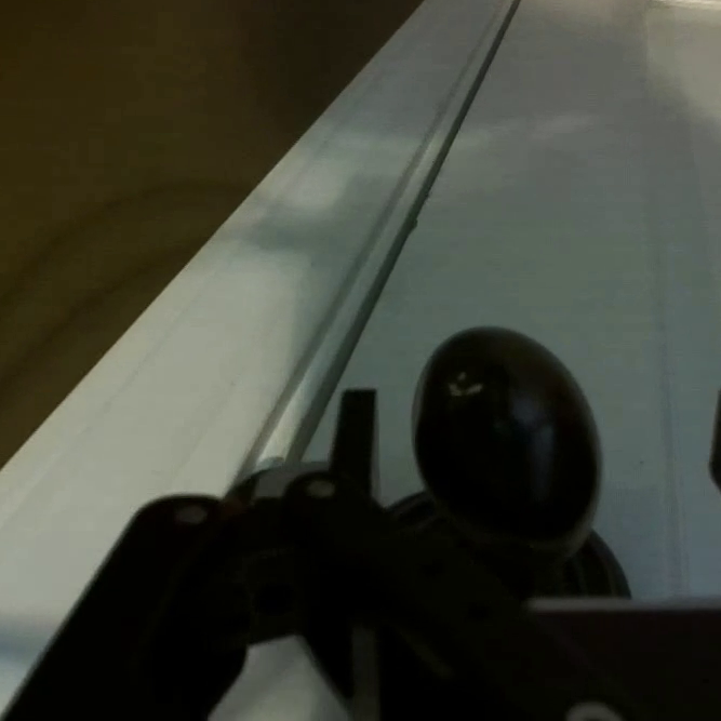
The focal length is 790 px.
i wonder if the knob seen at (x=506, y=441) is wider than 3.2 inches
No
